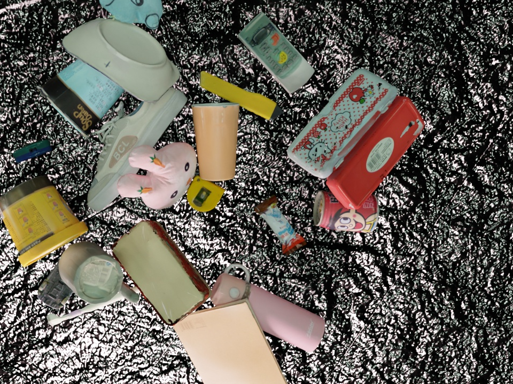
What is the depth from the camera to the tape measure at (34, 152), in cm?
81.2
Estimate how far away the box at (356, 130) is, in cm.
78.6
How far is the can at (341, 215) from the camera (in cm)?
82.5
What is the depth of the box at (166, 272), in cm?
81.0
